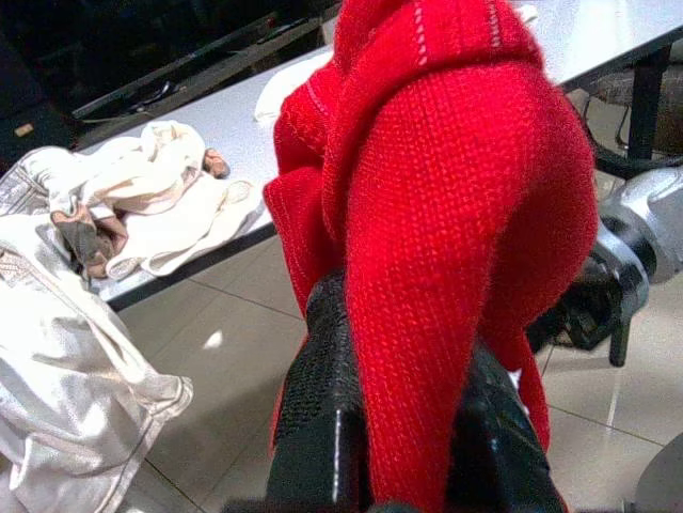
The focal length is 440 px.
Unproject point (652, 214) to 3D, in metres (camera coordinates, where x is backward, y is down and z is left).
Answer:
(-0.250, -0.029, -0.183)

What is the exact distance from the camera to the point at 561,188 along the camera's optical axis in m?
0.061

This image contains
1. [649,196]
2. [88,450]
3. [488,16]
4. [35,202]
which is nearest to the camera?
[488,16]

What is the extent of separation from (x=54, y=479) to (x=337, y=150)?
17.02 inches

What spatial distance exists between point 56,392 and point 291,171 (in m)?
0.383

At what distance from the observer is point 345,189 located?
2.52 inches

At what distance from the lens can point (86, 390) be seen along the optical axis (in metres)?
0.390

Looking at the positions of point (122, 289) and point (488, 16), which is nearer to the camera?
point (488, 16)

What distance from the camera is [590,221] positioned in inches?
2.73

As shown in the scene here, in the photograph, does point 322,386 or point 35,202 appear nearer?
point 322,386

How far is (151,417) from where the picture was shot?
43.4cm

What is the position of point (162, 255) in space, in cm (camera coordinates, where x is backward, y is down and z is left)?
(-42.0, -0.7, 17.7)

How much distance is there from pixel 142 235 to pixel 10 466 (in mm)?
230

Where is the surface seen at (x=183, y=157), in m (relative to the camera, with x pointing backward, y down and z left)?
(-0.509, -0.125, 0.192)

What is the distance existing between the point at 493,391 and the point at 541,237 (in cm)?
2.6

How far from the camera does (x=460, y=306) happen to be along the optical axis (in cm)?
5.2

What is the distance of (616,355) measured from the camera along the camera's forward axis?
91.3 centimetres

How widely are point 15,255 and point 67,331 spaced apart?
9.9 cm

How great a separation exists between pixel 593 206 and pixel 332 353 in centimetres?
4.8

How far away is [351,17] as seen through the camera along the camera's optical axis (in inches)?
2.68

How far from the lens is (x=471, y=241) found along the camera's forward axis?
0.051 m

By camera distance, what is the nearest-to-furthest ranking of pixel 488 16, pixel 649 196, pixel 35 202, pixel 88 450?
1. pixel 488 16
2. pixel 649 196
3. pixel 88 450
4. pixel 35 202

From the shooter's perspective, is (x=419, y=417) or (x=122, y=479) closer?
(x=419, y=417)
